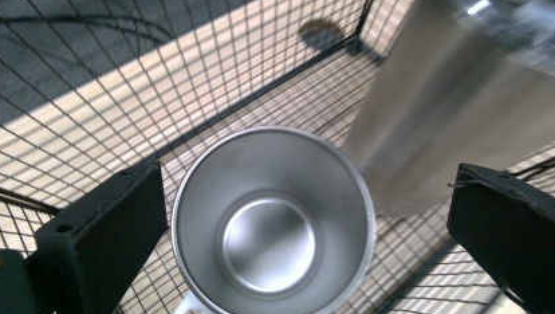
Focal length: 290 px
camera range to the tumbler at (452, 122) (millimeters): 120
